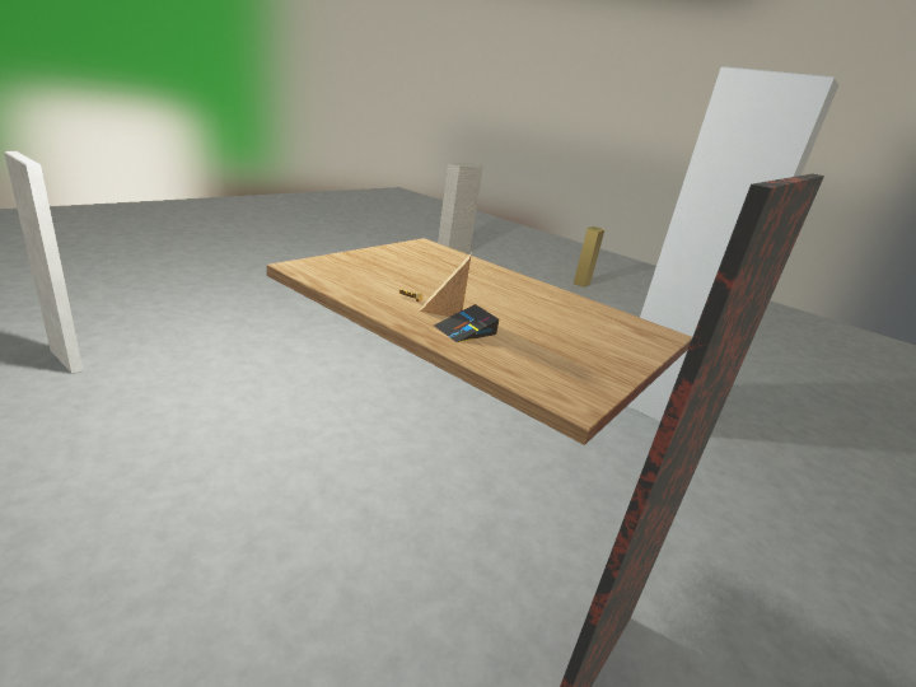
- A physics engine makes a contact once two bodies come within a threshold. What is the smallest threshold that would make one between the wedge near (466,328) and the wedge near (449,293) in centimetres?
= 0.9
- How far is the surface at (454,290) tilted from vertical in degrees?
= 0
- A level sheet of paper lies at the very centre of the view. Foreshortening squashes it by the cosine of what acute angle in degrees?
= 64
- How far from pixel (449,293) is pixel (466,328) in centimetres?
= 9.5
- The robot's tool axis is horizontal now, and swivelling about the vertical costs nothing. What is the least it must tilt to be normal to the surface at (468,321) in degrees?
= 71
